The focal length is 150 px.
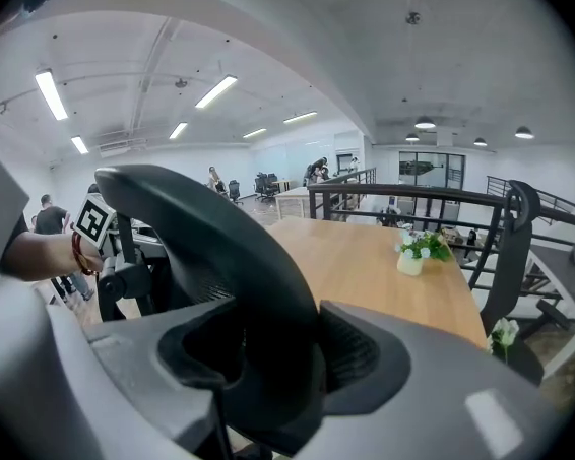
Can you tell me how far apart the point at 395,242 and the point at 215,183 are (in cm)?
516.7

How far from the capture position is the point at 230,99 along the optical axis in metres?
3.541

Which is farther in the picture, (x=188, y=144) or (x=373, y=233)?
(x=188, y=144)

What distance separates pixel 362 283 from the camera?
21.77 inches

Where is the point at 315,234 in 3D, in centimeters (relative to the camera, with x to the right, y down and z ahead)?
(18.8, 2.8, 102.4)

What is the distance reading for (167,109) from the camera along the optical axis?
9.680 feet

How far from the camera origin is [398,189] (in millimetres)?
1057

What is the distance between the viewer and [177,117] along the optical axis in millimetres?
3587

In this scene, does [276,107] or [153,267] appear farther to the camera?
[276,107]

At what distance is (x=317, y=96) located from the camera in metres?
4.131

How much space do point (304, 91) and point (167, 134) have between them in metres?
4.994

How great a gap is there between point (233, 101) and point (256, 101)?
768 mm

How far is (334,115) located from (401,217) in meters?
5.323

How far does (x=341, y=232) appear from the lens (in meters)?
1.005

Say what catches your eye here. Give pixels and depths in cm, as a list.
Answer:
- small potted plant [416,254]: 47.6 cm
- black railing [413,194]: 100.8 cm

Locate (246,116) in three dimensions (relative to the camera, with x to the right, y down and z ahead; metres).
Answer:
(-1.572, -4.430, 4.985)

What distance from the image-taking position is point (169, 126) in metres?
3.972

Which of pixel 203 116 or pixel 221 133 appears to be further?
pixel 221 133
